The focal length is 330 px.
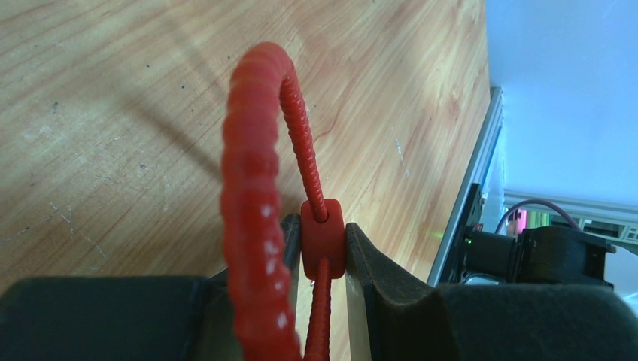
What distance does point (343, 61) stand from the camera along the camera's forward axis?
178 mm

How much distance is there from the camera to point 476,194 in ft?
1.558

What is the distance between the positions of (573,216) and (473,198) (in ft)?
1.296

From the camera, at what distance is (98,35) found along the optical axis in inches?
3.39

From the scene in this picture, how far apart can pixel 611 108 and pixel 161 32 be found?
671 millimetres

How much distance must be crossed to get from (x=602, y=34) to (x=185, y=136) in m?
0.590

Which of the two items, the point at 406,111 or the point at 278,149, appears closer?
the point at 278,149

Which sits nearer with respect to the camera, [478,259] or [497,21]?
[478,259]

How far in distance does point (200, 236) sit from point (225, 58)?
6.6 cm

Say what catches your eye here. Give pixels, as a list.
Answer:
- red cable lock (244, 180)

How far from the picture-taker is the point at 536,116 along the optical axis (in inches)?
23.32

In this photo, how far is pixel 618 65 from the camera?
1.551 ft

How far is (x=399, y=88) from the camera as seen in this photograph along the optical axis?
9.39 inches

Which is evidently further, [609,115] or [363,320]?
[609,115]

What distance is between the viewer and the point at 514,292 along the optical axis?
34 mm

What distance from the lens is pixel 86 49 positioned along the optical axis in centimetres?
8.4

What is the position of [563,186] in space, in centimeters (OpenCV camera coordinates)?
(50.6, 0.5, 67.9)

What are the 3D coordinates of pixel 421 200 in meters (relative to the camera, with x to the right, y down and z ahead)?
(0.092, 0.016, 0.309)
